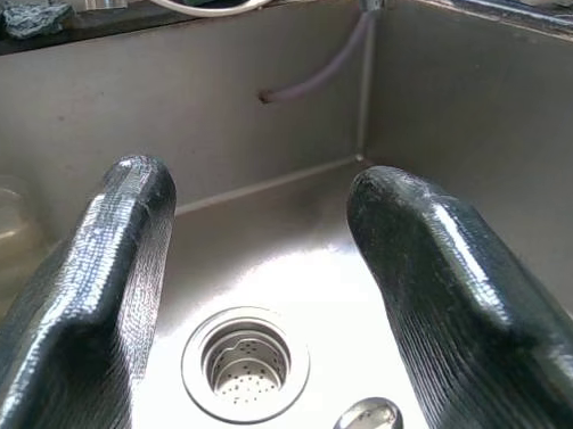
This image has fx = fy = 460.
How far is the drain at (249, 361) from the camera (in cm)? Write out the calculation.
Actual size ~ 9.6 cm
Opposite edges: (200, 407), (283, 331)
Size in pixels = sqrt((283 - 200)**2 + (407 - 331)**2) = 113 px
Depth = focal length * actual size / size in pixels = 460 * 9.6 / 113 = 39.1 cm
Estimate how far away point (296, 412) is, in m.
0.357
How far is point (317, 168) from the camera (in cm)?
60.1
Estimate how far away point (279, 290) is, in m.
0.459
